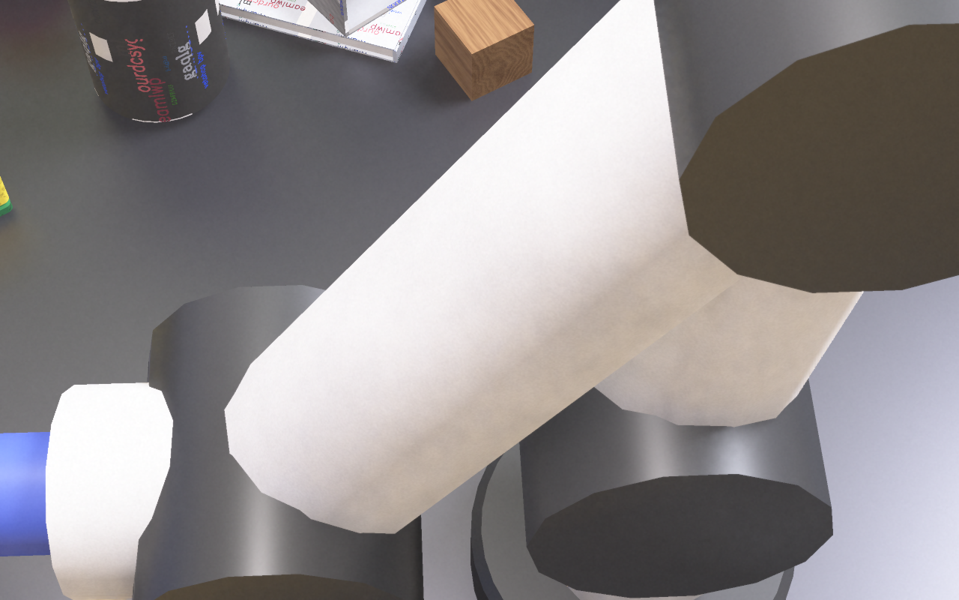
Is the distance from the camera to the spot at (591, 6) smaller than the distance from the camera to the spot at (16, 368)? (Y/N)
N
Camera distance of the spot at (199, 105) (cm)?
74.9
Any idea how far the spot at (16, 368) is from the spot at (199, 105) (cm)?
15.2
